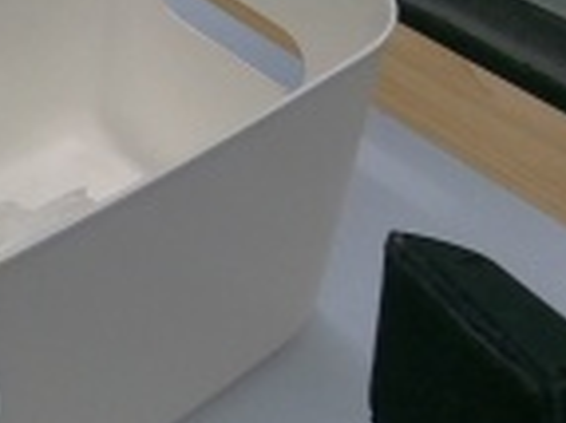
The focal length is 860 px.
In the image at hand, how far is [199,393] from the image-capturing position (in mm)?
313

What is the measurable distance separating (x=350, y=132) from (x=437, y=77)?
0.881ft

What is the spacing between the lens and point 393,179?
1.410 feet

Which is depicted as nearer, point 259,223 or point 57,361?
point 57,361

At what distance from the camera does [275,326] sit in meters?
0.326

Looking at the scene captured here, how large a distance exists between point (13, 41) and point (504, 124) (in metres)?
0.269

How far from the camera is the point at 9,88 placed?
0.384m

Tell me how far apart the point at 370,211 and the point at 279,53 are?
0.432 feet

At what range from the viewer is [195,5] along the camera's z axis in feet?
1.690

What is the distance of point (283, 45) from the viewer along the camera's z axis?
511 mm

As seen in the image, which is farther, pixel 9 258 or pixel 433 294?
pixel 9 258

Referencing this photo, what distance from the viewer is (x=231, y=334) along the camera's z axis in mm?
300

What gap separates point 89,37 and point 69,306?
21.0 centimetres

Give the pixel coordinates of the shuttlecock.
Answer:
[5,227]

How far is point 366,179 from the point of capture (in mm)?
428

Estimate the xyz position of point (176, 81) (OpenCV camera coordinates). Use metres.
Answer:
(-0.047, -0.057, 0.376)

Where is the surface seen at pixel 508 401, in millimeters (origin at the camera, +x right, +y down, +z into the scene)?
(19, 16, 77)

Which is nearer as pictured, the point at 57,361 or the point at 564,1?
the point at 57,361
